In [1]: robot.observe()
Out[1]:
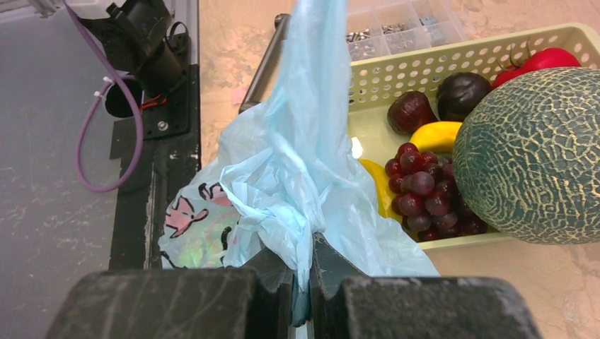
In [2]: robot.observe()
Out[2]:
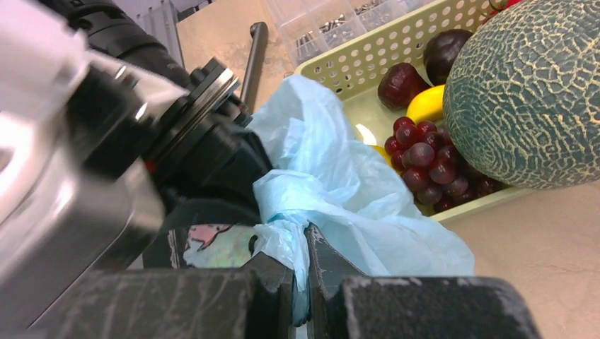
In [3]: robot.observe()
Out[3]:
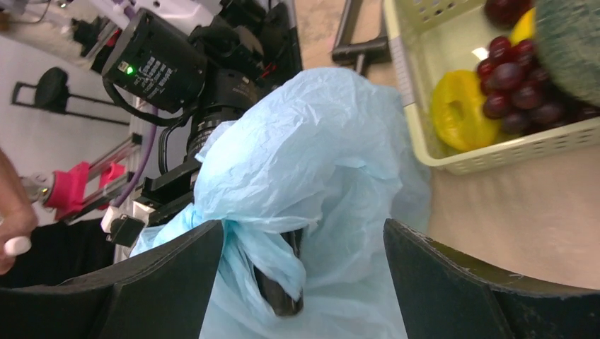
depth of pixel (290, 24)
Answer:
54.9 cm
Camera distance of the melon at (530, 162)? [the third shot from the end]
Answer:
17.3 cm
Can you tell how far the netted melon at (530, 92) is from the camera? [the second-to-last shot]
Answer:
15.4 cm
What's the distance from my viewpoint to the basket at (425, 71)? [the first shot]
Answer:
35.4 cm
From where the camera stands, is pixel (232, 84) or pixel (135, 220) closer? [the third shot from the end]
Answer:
pixel (135, 220)
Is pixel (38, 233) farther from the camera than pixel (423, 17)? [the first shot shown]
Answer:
no
